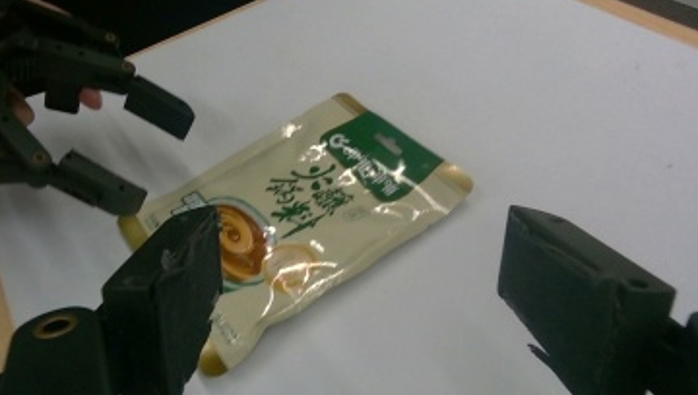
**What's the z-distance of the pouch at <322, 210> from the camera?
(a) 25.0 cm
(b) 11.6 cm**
(a) 25.0 cm

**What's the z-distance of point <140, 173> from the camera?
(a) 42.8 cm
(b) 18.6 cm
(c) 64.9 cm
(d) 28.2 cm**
(d) 28.2 cm

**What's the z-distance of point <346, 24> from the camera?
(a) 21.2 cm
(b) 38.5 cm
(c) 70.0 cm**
(b) 38.5 cm

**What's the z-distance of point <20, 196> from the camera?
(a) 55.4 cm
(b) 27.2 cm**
(b) 27.2 cm

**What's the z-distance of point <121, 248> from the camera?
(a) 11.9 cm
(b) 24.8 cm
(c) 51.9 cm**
(b) 24.8 cm

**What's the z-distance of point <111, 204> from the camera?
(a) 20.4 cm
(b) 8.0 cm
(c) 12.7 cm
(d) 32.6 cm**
(a) 20.4 cm

